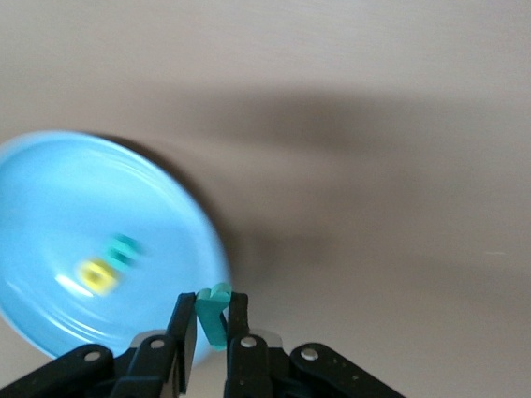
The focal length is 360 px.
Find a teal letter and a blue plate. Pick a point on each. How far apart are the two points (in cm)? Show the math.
Teal letter: pixel (213, 309), depth ≈ 14.9 cm
Blue plate: pixel (25, 193), depth ≈ 25.7 cm
Offset in the image plane ≈ 14.6 cm
Depth offset = 25.7 − 14.9 = 10.8 cm
Distance = √(offset in the image plane² + depth offset²) = √(14.6² + 10.8²) = 18.2 cm
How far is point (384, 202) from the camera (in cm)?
22.1
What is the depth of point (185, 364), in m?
0.132
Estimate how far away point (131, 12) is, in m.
0.213
